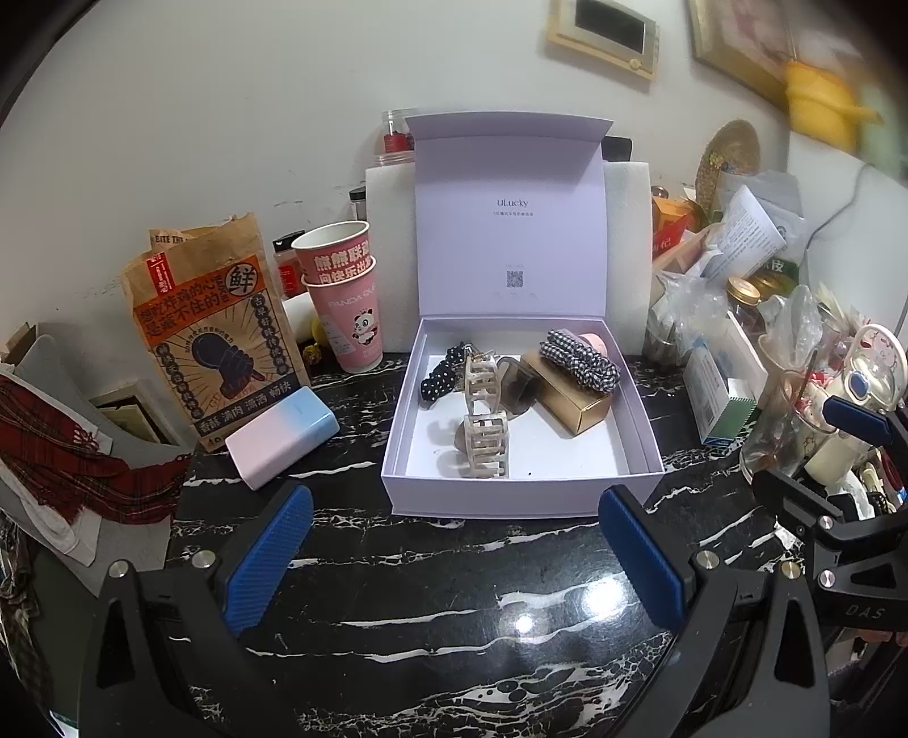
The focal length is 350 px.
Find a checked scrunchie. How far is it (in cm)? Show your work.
Position in the image: (579, 364)
Edges: (569, 375), (592, 346)
Span in pixels = √((592 − 569)² + (375 − 346)²) = 37 px
True span ≈ 3.7 cm
Distance = focal length × true span / span in pixels = 350 × 3.7 / 37 = 35.0 cm
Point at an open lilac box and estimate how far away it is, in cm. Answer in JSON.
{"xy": [392, 449], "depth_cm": 28.2}
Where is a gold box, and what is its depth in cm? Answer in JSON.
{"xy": [574, 401], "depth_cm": 32.2}
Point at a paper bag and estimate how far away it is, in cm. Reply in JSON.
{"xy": [210, 324], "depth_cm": 28.3}
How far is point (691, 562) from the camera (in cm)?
6.3
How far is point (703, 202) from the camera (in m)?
0.45
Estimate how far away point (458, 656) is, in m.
0.20
